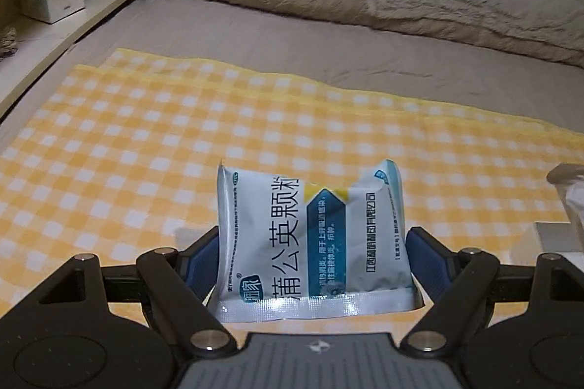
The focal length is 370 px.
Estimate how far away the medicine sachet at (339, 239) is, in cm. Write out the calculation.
True size: about 7.0 cm
Edges: (220, 244), (404, 237)
Size in the image = sqrt((404 - 220)^2 + (244 - 237)^2) = 184 px
Distance = focal length * true size / size in the image = 370 * 7.0 / 184 = 14.1 cm
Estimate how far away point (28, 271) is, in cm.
23.4
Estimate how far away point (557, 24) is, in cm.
76.4
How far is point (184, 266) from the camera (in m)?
0.101
